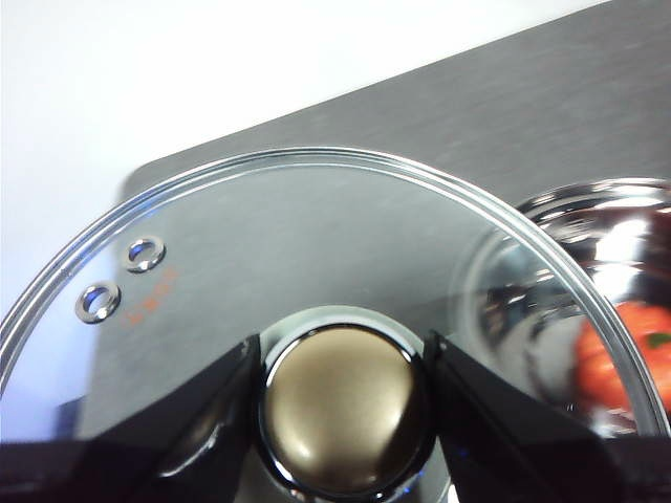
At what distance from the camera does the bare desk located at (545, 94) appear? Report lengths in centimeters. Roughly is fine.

Its depth is about 70 cm.

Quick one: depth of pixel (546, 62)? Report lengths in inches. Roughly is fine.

It's 29 in away.

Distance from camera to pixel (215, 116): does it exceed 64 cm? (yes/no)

yes

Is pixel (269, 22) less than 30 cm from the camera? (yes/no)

no

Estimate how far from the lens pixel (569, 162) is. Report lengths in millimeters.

Estimated at 602 mm.

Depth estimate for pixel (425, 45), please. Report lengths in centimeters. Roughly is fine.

It's about 81 cm away.

